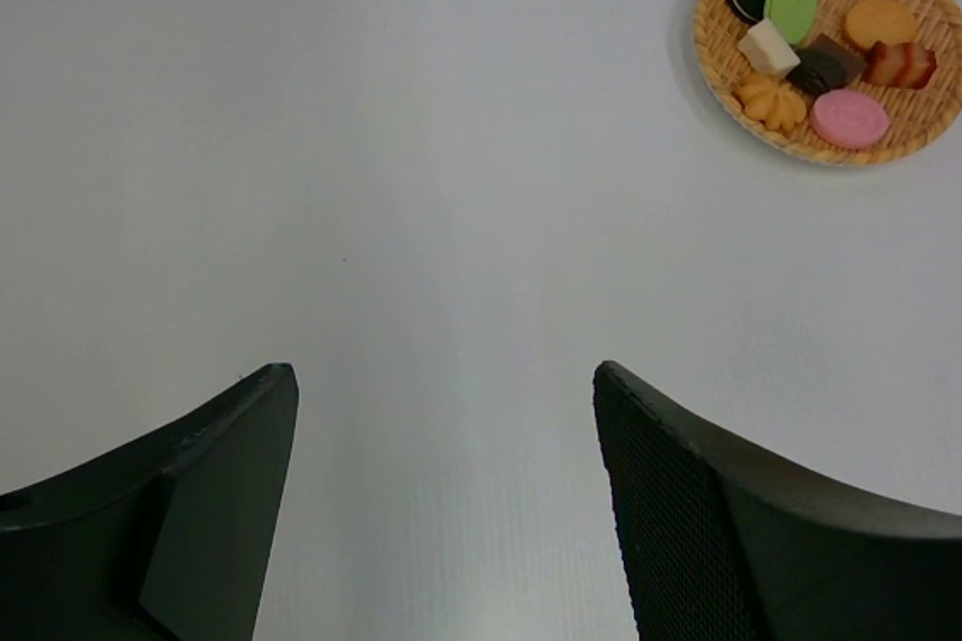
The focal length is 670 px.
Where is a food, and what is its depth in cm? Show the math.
Location: (896, 65)
Endpoints: (899, 85), (903, 43)
Size in pixels = sqrt((903 - 899)^2 + (85 - 43)^2) = 42 px
True size: about 2.6 cm
Depth = focal length * true size / size in pixels = 670 * 2.6 / 42 = 41.5 cm
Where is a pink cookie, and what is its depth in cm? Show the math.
Location: (850, 120)
Endpoints: (815, 102), (882, 136)
Size in pixels = sqrt((882 - 815)^2 + (136 - 102)^2) = 75 px
True size: about 4.3 cm
Depth = focal length * true size / size in pixels = 670 * 4.3 / 75 = 38.4 cm
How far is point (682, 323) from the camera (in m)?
0.393
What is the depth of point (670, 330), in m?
0.392
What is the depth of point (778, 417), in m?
0.377
